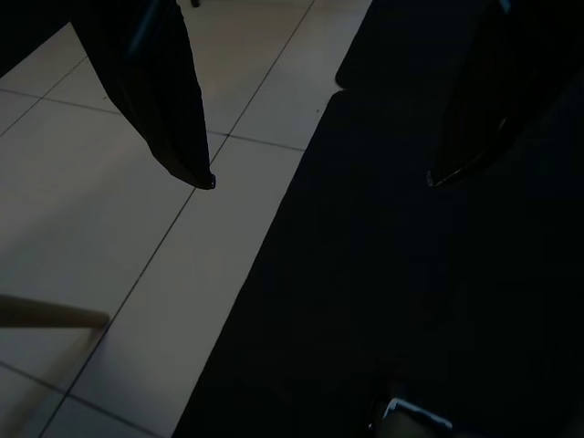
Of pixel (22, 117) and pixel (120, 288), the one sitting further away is pixel (22, 117).
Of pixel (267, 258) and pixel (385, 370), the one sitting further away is pixel (267, 258).
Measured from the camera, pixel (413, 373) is 0.463 m away.
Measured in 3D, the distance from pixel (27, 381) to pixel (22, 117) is 0.648 m.
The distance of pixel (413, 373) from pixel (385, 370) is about 0.036 m.
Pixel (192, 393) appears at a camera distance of 0.483 m.
